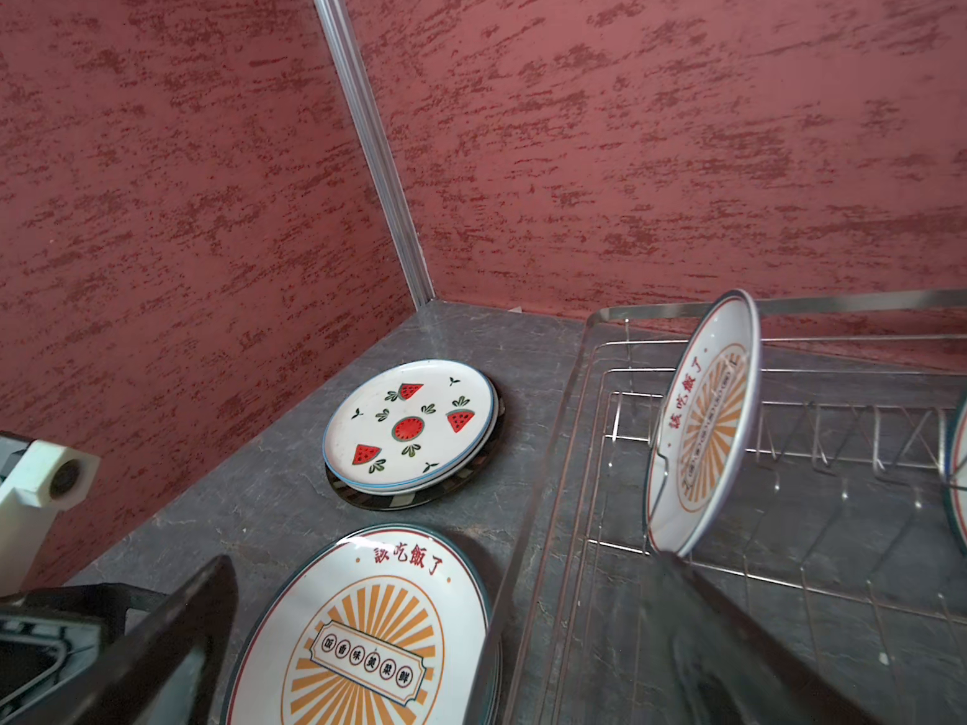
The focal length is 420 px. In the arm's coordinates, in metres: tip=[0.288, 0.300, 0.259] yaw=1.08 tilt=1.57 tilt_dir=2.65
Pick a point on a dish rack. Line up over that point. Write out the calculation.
Dish rack: at (830, 545)
Spot straight below the gripper: below the image
Offset right in the image ≈ 0.219 m
Offset up in the image ≈ 0.138 m
Image right, in the arm's axes = (cos(yaw), sin(yaw)) = (cos(1.08), sin(1.08)) = (0.471, 0.882)
Image up, in the arm's axes = (-sin(yaw), cos(yaw)) = (-0.882, 0.471)
Move = offset right × image right + offset up × image up = 0.219 × (0.471, 0.882) + 0.138 × (-0.882, 0.471) = (-0.019, 0.258) m
Target = tip + move = (0.288, 0.300) + (-0.019, 0.258) = (0.269, 0.558) m
Distance to move = √((-0.019)² + 0.258²) = 0.259 m
Lined up already (within 0.02 m)? 0.259 ≥ 0.02, so no
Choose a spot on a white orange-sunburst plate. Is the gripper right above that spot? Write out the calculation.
White orange-sunburst plate: at (710, 405)
Spot straight below the gripper: below the image
Offset right in the image ≈ 0.164 m
Offset up in the image ≈ 0.185 m
Image right, in the arm's axes = (cos(yaw), sin(yaw)) = (cos(1.08), sin(1.08)) = (0.471, 0.882)
Image up, in the arm's axes = (-sin(yaw), cos(yaw)) = (-0.882, 0.471)
Move = offset right × image right + offset up × image up = 0.164 × (0.471, 0.882) + 0.185 × (-0.882, 0.471) = (-0.086, 0.232) m
Target = tip + move = (0.288, 0.300) + (-0.086, 0.232) = (0.202, 0.532) m
Distance to move = √((-0.086)² + 0.232²) = 0.247 m
Lined up (within 0.02 m)? 0.247 ≥ 0.02, so no
